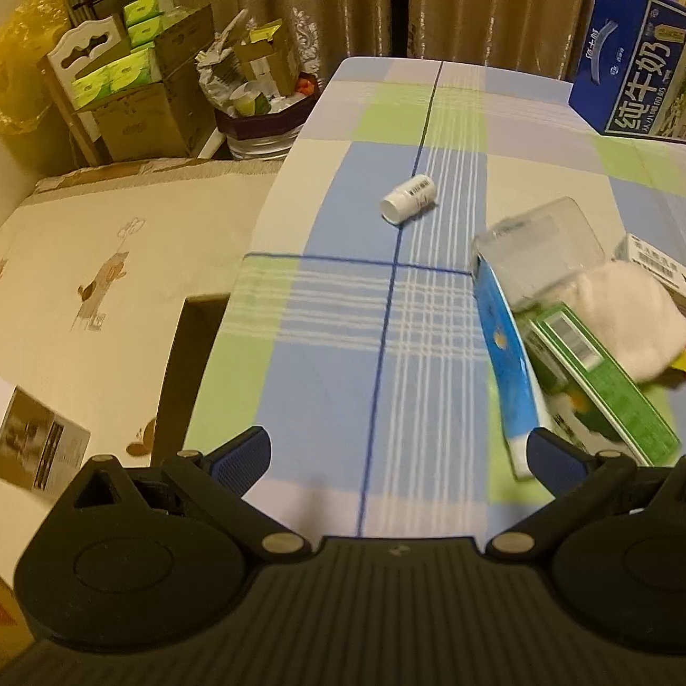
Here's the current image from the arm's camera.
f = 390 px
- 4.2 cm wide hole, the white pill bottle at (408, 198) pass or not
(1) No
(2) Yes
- (2) Yes
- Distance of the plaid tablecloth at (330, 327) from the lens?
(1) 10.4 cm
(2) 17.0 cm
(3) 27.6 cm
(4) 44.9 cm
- (3) 27.6 cm
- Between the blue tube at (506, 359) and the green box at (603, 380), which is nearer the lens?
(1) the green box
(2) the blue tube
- (1) the green box
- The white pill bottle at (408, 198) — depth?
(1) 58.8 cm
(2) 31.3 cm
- (2) 31.3 cm
